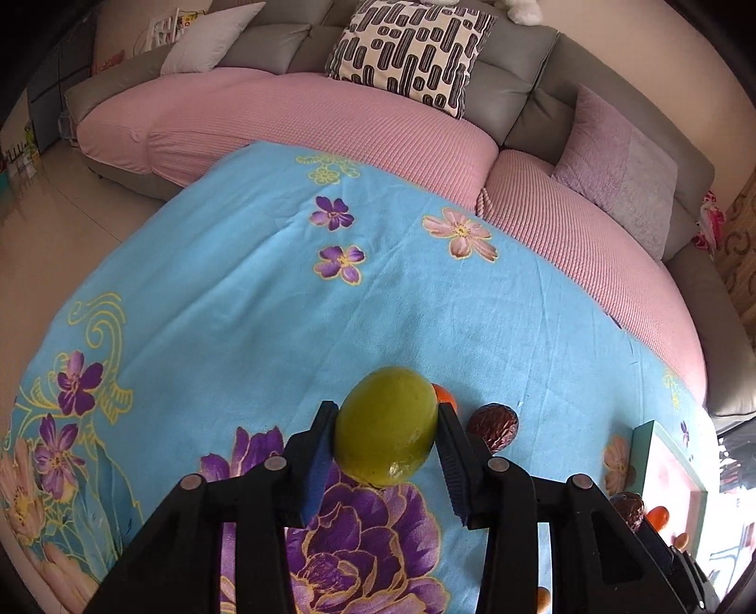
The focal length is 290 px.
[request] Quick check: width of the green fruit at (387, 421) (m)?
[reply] Just about 0.036 m.
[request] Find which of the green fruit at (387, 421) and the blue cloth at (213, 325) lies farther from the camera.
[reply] The blue cloth sits farther back.
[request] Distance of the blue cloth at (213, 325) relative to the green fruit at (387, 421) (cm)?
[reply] That's roughly 14.7 cm.
